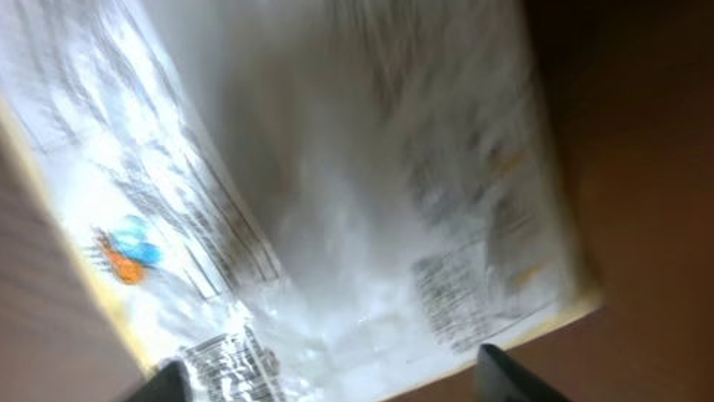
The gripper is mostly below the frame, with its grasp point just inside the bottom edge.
Looking down the gripper's axis, the fingertips are behind the barcode at (233, 368) by 0.061 metres.
In the photo, the barcode at (233, 368) is found to the left of the gripper.
